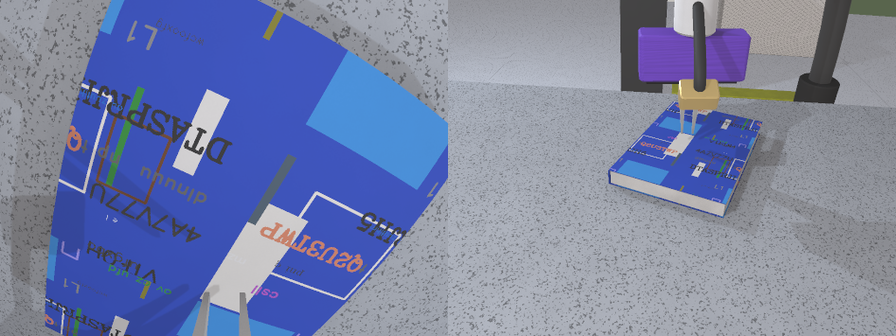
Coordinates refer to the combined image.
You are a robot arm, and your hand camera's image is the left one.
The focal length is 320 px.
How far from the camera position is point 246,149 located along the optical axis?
0.425ft

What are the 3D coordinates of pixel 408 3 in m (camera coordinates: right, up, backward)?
(0.086, 0.081, -0.118)

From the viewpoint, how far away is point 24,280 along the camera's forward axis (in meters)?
0.212

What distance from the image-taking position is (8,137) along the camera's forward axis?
0.532 feet

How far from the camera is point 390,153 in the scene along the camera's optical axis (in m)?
0.124

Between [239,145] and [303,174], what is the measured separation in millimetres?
30

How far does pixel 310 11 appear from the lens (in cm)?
12.7

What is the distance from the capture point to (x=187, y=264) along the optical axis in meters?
0.156

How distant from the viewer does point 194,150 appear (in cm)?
13.1

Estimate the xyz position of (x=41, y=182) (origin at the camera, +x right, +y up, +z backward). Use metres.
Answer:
(-0.113, -0.008, -0.173)

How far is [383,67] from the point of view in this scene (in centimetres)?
13.3

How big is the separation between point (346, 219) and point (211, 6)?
0.360 feet

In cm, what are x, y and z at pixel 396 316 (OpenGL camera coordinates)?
(13.2, -11.3, -19.7)

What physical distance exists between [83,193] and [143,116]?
0.171 ft

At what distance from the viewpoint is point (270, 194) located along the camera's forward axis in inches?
5.38

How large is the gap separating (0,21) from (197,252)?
0.170m
